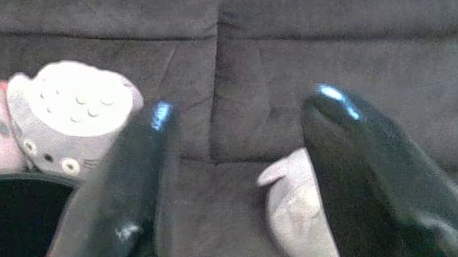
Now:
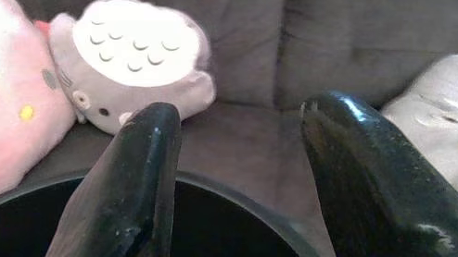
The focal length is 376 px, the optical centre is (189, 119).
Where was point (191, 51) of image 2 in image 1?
[126, 106]
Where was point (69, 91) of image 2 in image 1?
[21, 140]
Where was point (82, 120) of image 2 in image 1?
[30, 166]
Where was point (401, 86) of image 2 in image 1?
hidden
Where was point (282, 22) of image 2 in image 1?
[213, 87]
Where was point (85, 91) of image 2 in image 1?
[33, 140]
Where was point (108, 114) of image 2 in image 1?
[52, 160]
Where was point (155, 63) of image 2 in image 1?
[93, 115]
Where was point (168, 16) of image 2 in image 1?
[108, 76]
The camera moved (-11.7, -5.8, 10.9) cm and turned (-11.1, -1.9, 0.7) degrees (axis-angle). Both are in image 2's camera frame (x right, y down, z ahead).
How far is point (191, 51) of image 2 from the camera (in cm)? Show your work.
In image 1: (126, 106)
Lens distortion: small
Corrected for the turn = (126, 106) rotated by (11.1, 1.9, -0.7) degrees = (137, 33)
Shift in x = 137 - 191 = -54 px
Pixels from centre = 137 - 189 = -52 px
Depth = (focal length * move right - pixels from centre * move ahead) / shift = (376 * (-11.7) - (-52) * 10.9) / (-54) = (-4399.2 - (-566.8)) / (-54) = -3832.4 / (-54) = 71.0 cm
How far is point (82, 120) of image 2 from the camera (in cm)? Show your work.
In image 1: (30, 166)
Lens distortion: small
Corrected for the turn = (30, 166) rotated by (11.1, 1.9, -0.7) degrees = (46, 95)
Shift in x = 46 - 82 = -36 px
Pixels from centre = 46 - 189 = -143 px
Depth = (focal length * move right - pixels from centre * move ahead) / shift = (376 * (-11.7) - (-143) * 10.9) / (-36) = (-4399.2 - (-1558.7)) / (-36) = -2840.5 / (-36) = 78.9 cm
